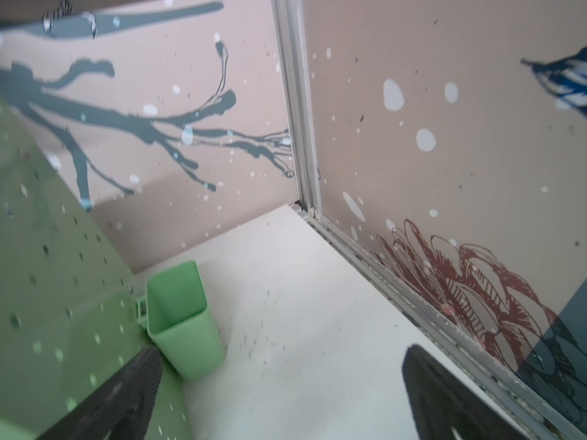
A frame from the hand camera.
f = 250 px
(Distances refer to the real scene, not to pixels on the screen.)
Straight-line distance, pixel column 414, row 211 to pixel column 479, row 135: 5 in.
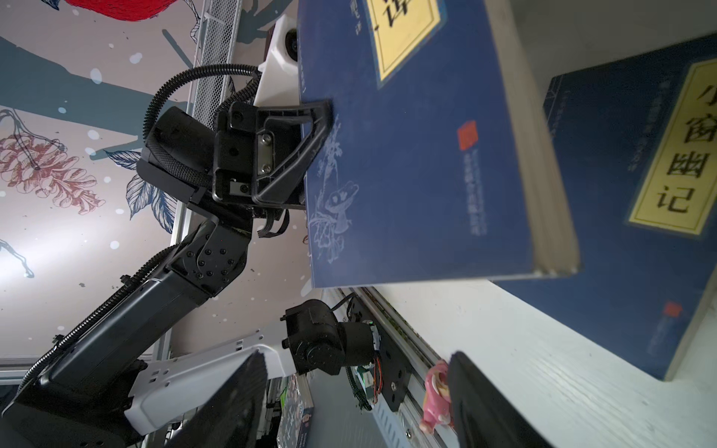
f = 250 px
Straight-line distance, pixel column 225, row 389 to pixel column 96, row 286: 28 in.
